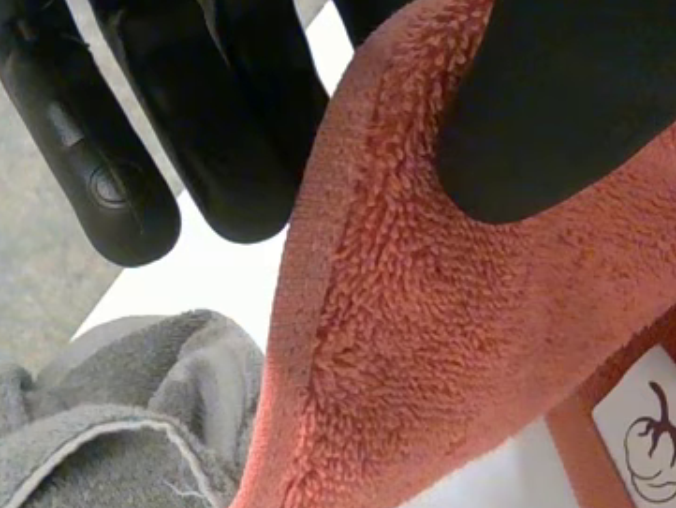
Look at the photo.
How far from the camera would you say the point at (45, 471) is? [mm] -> 289
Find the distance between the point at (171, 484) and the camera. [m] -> 0.266
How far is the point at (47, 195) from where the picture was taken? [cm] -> 65.8
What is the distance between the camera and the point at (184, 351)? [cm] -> 40.1
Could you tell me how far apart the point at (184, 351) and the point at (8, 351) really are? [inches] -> 13.8
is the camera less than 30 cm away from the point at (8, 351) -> No.
